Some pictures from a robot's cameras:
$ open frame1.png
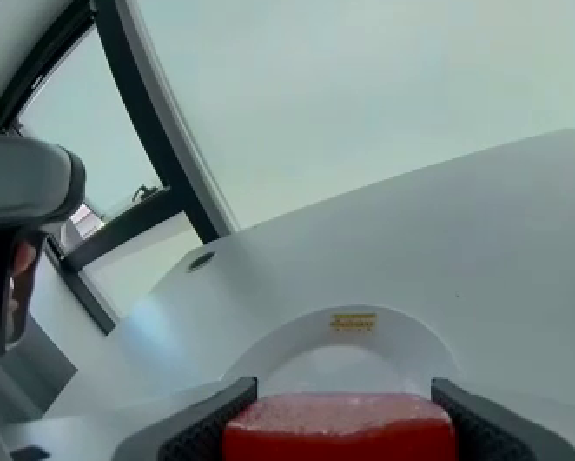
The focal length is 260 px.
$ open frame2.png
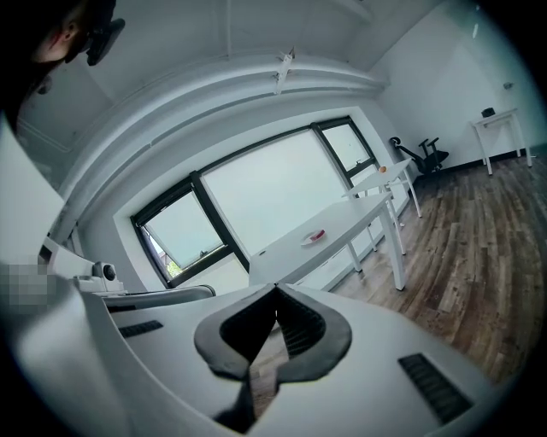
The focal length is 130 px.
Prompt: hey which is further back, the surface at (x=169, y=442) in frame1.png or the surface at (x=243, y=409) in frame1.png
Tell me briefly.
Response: It's the surface at (x=243, y=409) in frame1.png.

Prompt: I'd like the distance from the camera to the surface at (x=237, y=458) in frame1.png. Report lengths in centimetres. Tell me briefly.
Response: Roughly 6.6 cm from the viewpoint.

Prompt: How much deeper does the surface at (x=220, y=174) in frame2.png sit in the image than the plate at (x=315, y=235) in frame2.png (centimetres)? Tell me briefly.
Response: Roughly 49.9 cm.

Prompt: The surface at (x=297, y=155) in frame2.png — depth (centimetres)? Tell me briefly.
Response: Roughly 124.0 cm.

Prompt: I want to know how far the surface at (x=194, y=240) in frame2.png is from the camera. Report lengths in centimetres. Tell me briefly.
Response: Looks like 101.2 cm.

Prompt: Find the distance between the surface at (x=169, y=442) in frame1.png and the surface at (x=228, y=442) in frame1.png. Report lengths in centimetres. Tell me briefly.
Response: The distance is about 2.1 cm.

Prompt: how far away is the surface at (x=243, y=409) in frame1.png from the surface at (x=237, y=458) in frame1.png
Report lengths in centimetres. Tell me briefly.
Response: Approximately 1.9 cm.

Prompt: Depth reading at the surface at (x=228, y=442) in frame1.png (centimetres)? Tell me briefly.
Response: Around 6.8 cm.

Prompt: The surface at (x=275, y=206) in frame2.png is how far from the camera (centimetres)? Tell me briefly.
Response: About 117.5 cm from the camera.

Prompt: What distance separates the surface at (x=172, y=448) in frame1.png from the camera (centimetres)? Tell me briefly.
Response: It's about 5.6 cm away.

